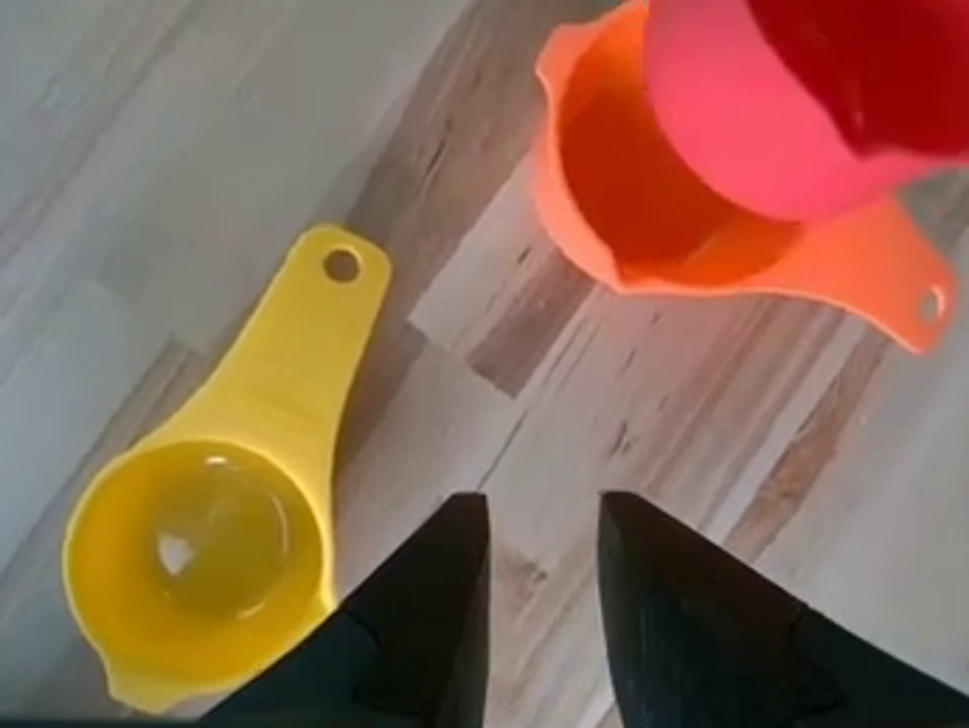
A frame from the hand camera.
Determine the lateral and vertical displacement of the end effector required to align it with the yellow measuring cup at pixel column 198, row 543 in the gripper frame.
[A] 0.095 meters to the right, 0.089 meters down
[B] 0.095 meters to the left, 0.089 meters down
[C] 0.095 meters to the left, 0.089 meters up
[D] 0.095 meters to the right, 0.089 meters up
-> B
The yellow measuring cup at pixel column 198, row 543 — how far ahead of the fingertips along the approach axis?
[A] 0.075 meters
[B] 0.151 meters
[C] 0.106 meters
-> B
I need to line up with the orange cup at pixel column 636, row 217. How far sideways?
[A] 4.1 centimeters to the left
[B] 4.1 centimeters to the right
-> B
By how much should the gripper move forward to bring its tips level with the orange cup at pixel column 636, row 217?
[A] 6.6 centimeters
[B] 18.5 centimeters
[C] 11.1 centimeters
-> B
